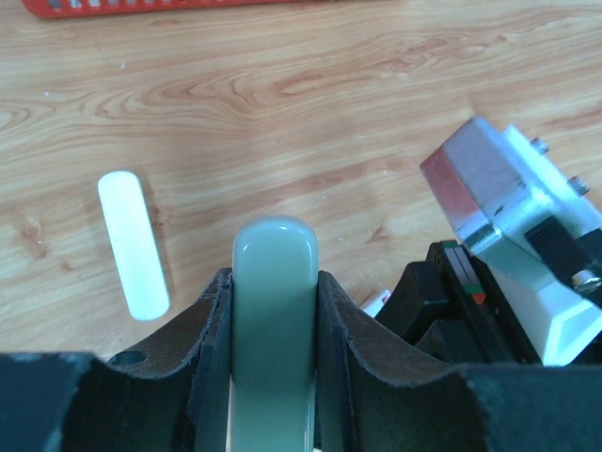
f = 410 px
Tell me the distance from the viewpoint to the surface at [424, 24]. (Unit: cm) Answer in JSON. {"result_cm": 44.7}
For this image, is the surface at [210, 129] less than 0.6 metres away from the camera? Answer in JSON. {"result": true}
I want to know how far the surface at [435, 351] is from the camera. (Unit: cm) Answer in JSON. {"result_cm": 14.2}
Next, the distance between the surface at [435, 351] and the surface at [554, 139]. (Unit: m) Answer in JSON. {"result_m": 0.433}
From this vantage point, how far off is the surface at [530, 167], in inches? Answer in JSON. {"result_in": 4.3}
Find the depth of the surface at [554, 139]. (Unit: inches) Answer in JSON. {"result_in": 18.6}
